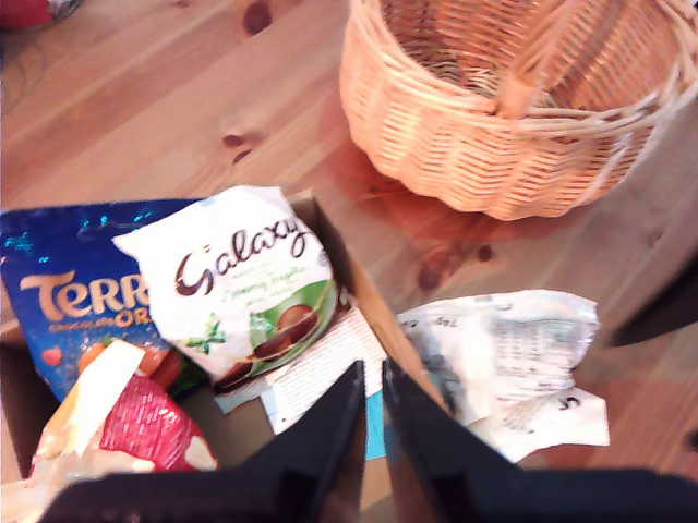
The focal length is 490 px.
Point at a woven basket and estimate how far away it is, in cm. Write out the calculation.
Pixel: (458, 142)
Edges: (345, 110), (676, 110)
Apparent size = 676 − 345 = 331 px
Real size ≈ 19.9 cm
Depth = focal length × real size / apparent size = 490 × 19.9 / 331 = 29.5 cm
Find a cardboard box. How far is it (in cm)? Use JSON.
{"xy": [351, 287], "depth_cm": 33.2}
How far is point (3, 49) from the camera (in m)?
0.437
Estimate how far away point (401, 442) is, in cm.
9.7
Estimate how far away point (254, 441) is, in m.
0.307
